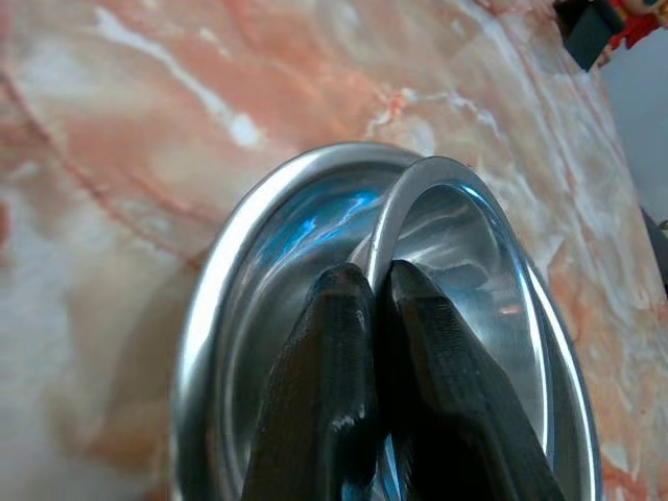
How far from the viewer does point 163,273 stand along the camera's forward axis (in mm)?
134

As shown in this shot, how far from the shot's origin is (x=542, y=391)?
0.170m

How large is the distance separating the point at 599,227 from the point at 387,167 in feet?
1.109

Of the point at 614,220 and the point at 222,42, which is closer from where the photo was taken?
the point at 222,42

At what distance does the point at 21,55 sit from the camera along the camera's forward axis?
0.443 feet

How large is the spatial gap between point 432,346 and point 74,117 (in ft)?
0.450

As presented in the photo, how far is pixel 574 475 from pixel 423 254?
0.100 m

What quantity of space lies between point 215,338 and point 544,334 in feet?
0.455

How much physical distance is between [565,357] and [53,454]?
18.7cm

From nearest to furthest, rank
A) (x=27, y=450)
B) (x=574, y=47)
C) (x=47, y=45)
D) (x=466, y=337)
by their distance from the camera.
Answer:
(x=466, y=337), (x=27, y=450), (x=47, y=45), (x=574, y=47)

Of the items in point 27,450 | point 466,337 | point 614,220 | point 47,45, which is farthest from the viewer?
point 614,220

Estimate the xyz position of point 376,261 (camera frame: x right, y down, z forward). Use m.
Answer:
(0.009, 0.003, 0.092)

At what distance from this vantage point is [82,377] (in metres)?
0.111

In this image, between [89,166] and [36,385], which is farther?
[89,166]

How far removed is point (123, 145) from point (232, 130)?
0.144ft

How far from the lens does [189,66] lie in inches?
6.84

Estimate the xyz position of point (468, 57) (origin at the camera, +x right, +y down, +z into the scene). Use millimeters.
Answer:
(110, -161, 353)

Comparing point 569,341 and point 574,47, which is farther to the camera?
point 574,47

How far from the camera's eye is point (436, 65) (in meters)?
0.311

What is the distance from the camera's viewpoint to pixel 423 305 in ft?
0.240

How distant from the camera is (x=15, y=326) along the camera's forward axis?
0.107m

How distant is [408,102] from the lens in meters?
0.266

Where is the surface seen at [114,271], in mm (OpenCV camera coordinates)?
(-67, 7, 126)
